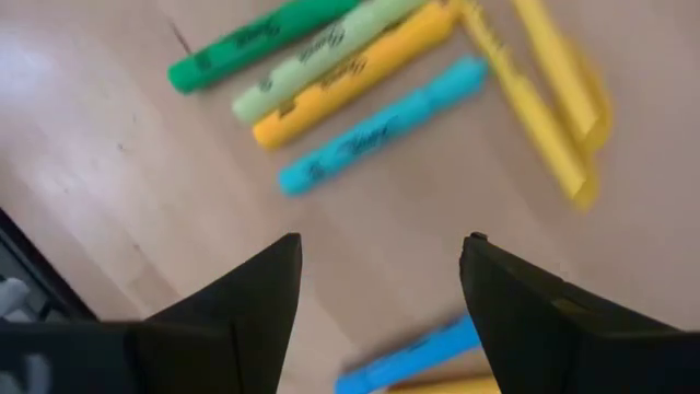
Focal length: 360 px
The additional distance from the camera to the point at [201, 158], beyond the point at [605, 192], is 0.06 m.
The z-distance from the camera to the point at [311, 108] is 0.18 m.
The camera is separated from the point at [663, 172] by 0.16 m.
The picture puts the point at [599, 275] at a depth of 0.18 m.
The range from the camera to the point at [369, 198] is 0.20 m.
